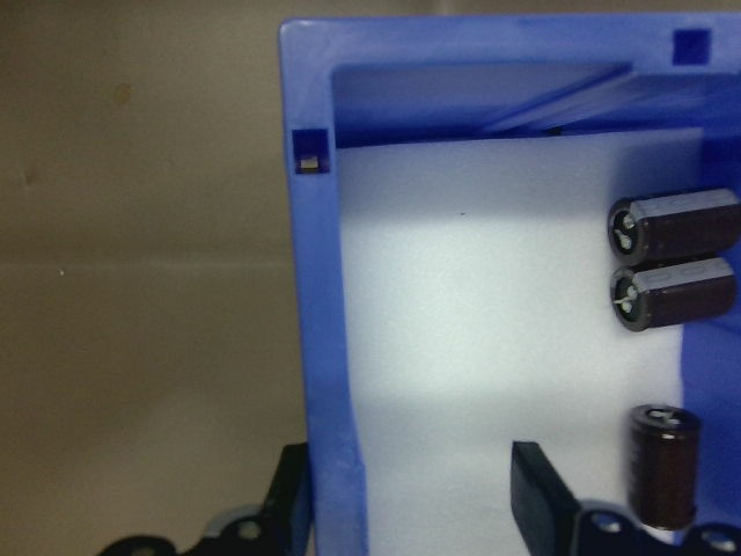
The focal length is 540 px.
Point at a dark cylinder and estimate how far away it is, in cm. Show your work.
Pixel: (665, 431)
Opposite edges: (663, 528), (665, 405)
Span in pixels = √((665 − 663)² + (528 − 405)²) = 123 px
Real span ≈ 5.5 cm
Depth = focal length × real span ÷ span in pixels = 540 × 5.5 ÷ 123 = 24.1 cm
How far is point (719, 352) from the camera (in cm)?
24.3
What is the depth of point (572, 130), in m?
0.247
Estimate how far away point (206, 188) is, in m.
0.256
